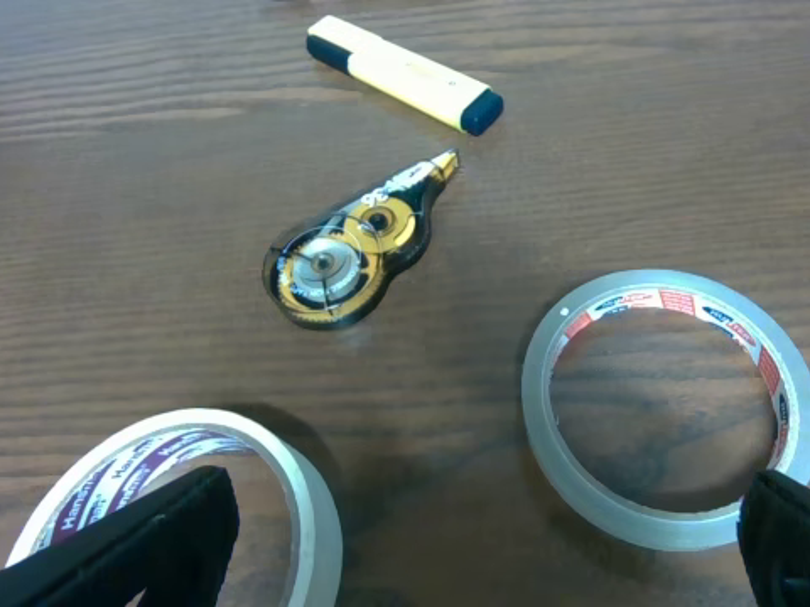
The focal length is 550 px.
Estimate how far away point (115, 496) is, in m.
0.178
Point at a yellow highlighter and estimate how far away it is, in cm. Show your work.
Pixel: (432, 86)
Edges: (393, 95), (414, 53)
Apparent size = sqrt((414 - 393)**2 + (95 - 53)**2) = 47 px
True size ~ 2.4 cm
Distance from the camera = focal length * true size / apparent size = 550 * 2.4 / 47 = 28.1 cm
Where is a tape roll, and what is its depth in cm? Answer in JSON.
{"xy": [665, 289], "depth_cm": 20.0}
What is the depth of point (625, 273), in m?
0.204
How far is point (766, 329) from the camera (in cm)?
18.6
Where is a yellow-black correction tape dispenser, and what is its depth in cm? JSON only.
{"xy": [334, 260], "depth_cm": 21.5}
